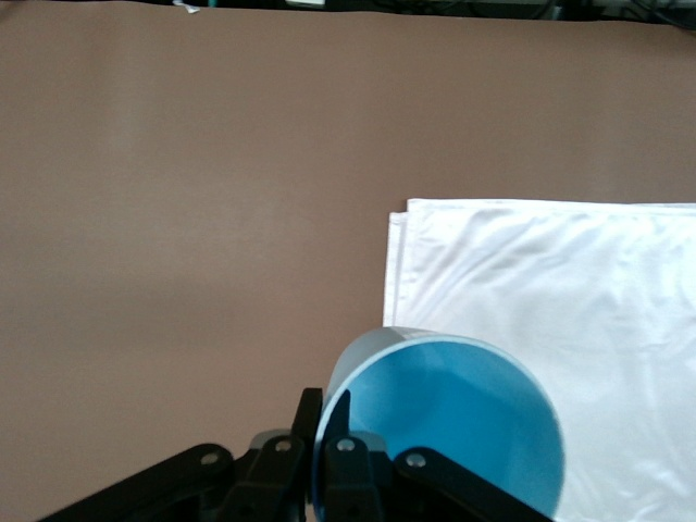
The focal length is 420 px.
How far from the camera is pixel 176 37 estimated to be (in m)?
0.444

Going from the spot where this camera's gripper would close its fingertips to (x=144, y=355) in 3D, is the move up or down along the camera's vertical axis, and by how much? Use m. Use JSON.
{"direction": "down", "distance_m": 0.036}

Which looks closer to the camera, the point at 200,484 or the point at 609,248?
the point at 200,484

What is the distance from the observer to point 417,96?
442mm

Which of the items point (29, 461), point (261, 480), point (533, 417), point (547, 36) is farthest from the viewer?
point (29, 461)

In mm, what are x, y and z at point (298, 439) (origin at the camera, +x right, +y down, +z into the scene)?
(-15, 50, 120)

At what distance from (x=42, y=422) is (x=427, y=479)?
0.529m

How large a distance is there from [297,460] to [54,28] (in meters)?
0.543

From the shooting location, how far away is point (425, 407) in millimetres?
201

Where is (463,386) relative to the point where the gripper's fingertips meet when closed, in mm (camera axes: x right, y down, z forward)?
(62, -7, 27)

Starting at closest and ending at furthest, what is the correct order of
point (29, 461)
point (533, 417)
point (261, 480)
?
1. point (261, 480)
2. point (533, 417)
3. point (29, 461)

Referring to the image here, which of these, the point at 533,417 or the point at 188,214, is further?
the point at 188,214

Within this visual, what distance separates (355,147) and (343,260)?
0.395 ft

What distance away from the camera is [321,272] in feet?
1.487

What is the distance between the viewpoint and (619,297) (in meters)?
0.447

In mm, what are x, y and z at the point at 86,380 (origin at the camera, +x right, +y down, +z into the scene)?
(-294, 127, 464)

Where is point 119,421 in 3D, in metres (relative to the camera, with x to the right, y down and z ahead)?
(-0.258, 0.173, 0.465)

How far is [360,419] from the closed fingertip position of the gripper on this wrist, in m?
0.041

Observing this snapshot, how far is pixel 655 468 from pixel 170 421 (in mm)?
535

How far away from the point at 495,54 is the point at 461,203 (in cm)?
16.0

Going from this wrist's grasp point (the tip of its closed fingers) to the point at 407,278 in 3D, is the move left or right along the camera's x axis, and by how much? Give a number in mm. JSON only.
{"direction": "right", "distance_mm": 70}

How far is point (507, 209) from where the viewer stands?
1.453 feet

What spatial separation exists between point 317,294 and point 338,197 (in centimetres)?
10.6

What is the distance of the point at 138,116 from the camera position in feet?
1.472

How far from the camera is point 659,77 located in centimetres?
43.6

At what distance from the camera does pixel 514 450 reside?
159mm
